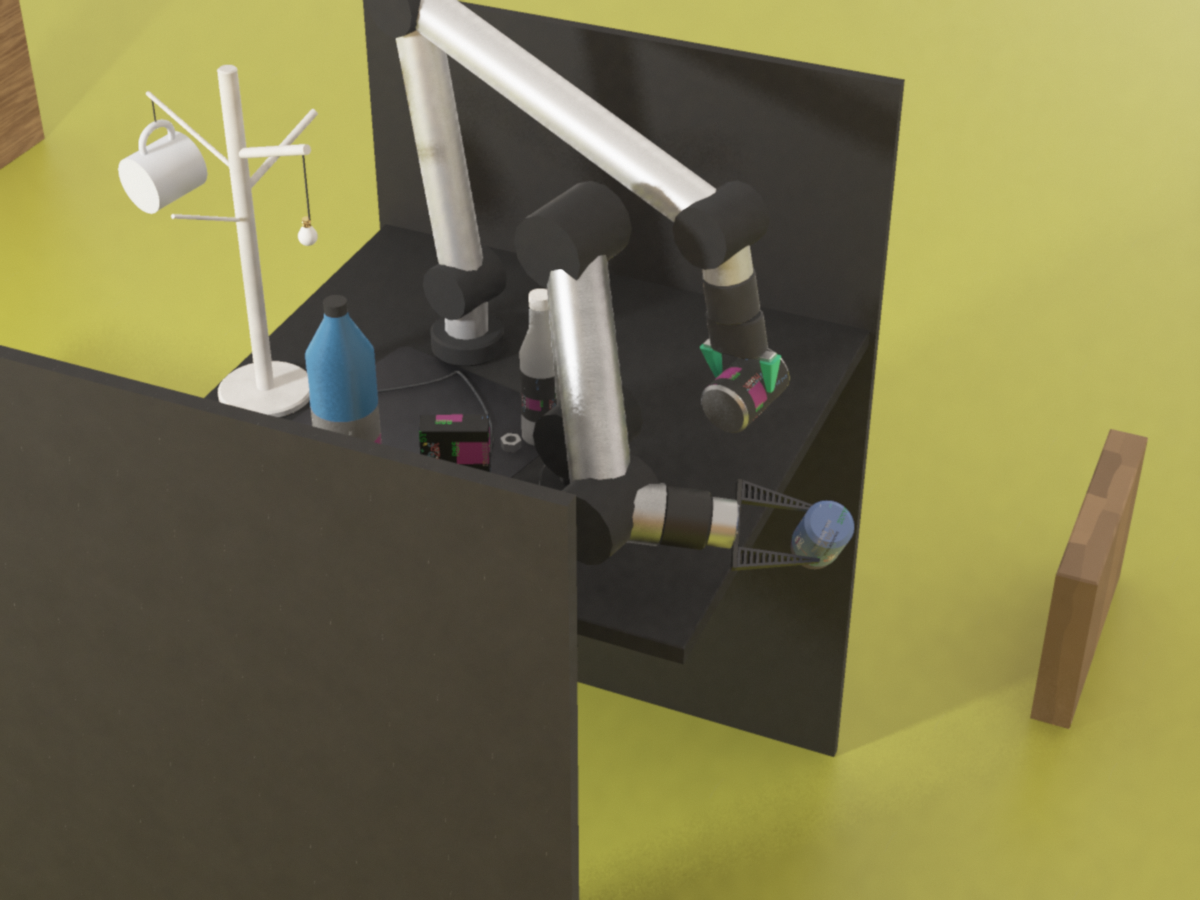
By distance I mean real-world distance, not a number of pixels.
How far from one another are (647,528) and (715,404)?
0.268 m

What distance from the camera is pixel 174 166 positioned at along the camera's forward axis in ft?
8.901

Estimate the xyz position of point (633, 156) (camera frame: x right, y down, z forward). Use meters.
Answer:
(0.043, -0.374, 2.478)

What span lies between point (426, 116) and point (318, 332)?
0.412 m

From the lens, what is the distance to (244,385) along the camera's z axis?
2834 mm

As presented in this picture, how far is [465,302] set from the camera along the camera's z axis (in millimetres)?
2823

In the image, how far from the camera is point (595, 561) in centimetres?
236.9

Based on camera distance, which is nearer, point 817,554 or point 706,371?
point 817,554

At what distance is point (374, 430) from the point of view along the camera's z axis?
255.0cm

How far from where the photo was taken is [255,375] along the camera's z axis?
9.244ft

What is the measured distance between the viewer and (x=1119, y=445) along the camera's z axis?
3.693 m

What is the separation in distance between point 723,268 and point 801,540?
1.173 ft

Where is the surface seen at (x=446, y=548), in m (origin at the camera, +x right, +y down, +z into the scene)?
(-0.152, 0.098, 1.931)

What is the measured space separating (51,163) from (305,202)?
29.91 inches

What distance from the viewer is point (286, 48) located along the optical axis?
5973 millimetres

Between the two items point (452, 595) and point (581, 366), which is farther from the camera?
point (581, 366)

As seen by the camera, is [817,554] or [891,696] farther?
[891,696]

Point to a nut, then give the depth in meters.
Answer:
(510,442), 2.739 meters
